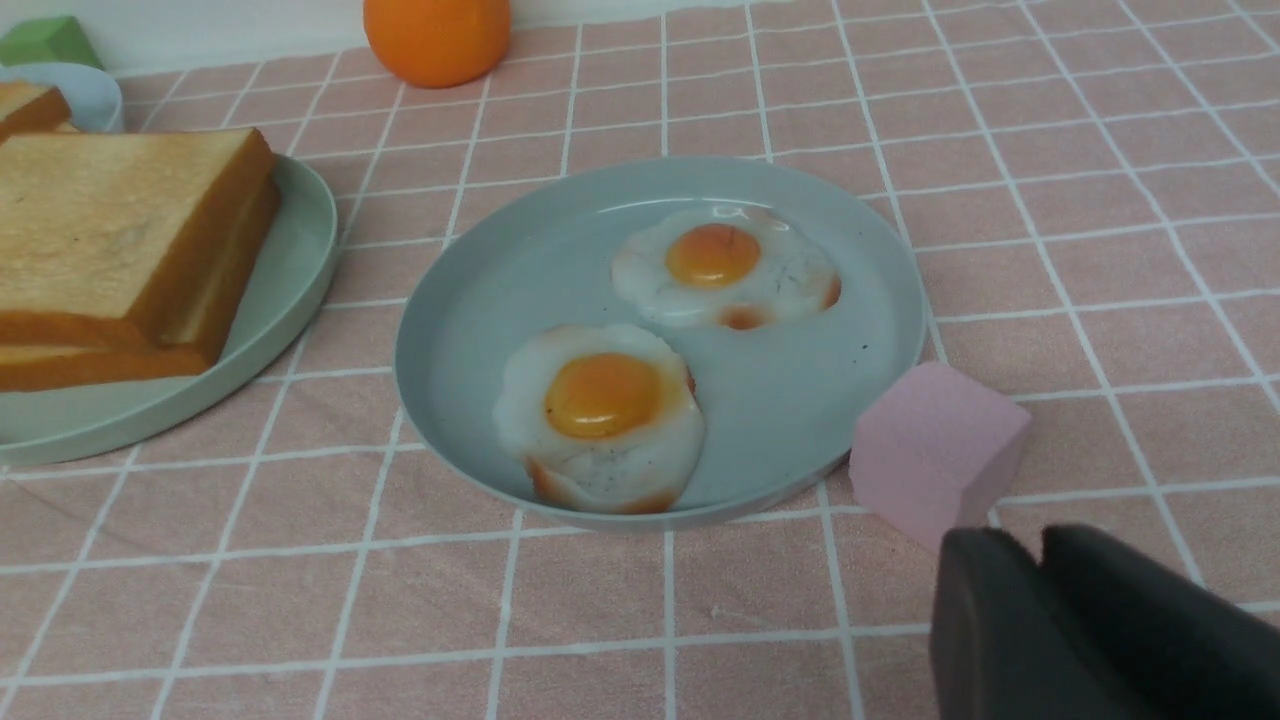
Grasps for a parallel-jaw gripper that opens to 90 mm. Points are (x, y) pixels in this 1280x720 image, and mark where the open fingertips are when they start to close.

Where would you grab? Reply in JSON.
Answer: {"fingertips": [[373, 360], [454, 349]]}

